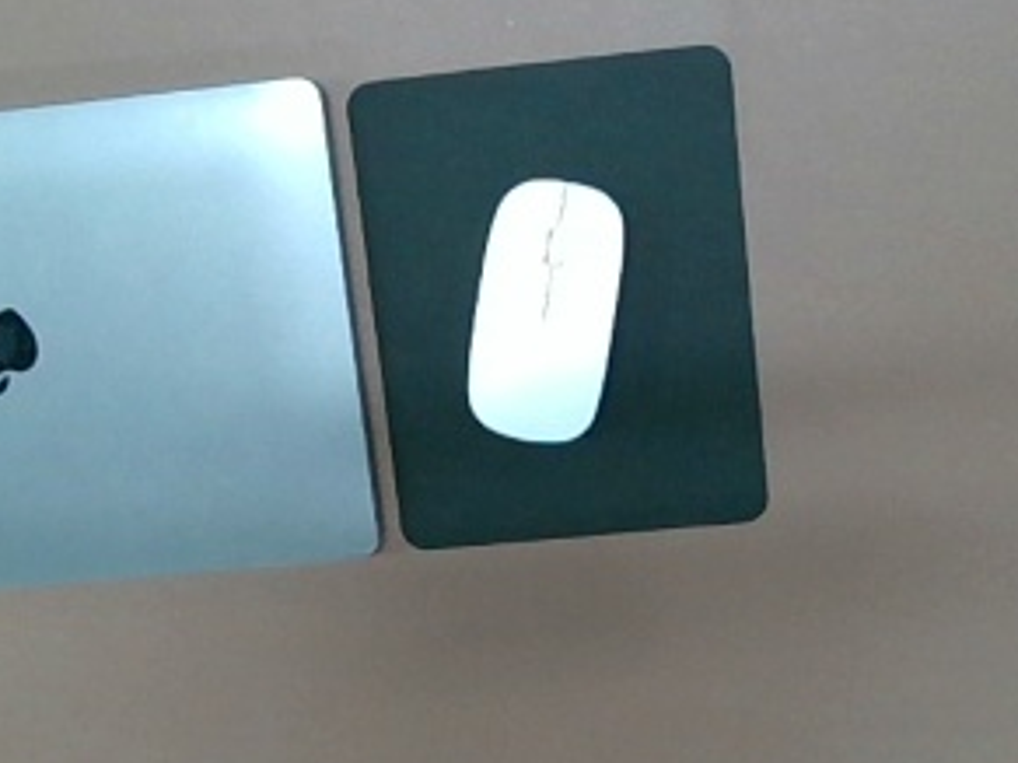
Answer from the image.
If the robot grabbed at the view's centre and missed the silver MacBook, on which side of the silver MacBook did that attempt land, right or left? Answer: right
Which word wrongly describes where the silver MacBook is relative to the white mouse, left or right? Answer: right
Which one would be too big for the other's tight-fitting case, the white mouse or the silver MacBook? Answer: the silver MacBook
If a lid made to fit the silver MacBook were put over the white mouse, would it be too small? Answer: no
